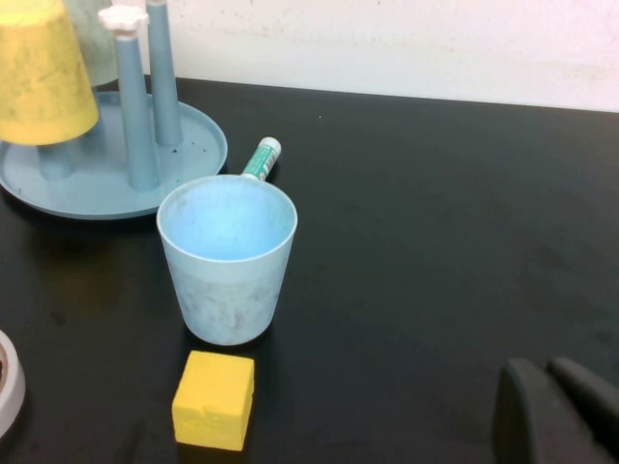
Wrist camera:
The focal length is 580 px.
The camera is separated from the spot at pixel 154,61 by 0.462 meters.
As for the spot at pixel 302,446 and the spot at pixel 357,123, the farther away is the spot at pixel 357,123.
The depth of the spot at pixel 77,226 is 0.417 meters.
Out of the spot at pixel 333,187 and the spot at pixel 45,291, closest to the camera is the spot at pixel 45,291.
The spot at pixel 313,128 has a depth from the camera of 0.551 meters.
The spot at pixel 77,226 lies at a distance from the spot at pixel 357,123 of about 0.278 meters.
